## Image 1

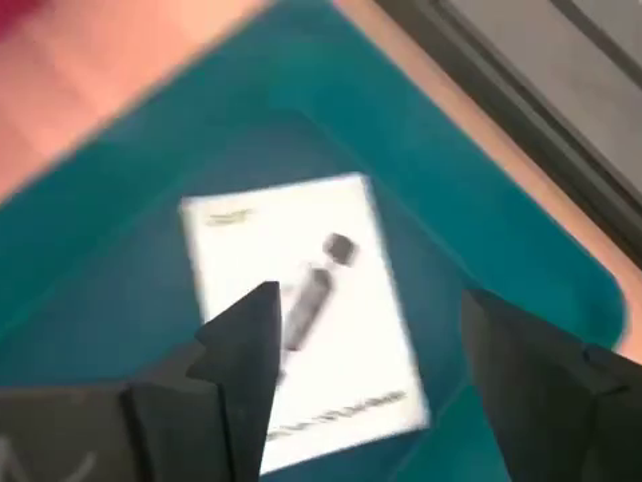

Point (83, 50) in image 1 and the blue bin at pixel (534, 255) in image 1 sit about 0.233 m from each other.
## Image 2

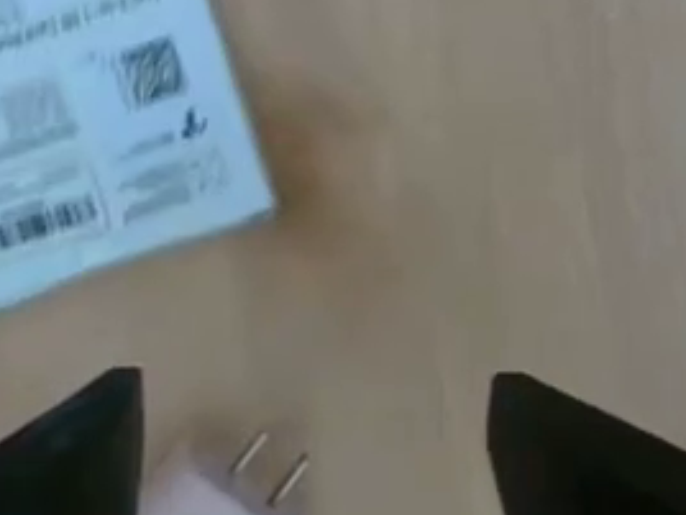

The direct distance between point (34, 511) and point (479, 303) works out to 0.167 m.
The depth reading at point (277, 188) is 0.210 m.
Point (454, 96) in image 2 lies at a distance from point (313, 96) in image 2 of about 0.035 m.
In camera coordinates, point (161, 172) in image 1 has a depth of 0.198 m.
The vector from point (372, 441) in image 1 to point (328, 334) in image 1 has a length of 0.055 m.
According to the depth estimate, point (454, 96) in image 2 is 0.214 m from the camera.
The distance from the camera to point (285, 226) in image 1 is 0.195 m.
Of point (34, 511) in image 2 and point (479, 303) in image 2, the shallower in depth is point (34, 511) in image 2.
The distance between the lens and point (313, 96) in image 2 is 0.209 m.
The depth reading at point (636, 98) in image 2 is 0.221 m.
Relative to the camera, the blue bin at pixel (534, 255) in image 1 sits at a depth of 0.181 m.
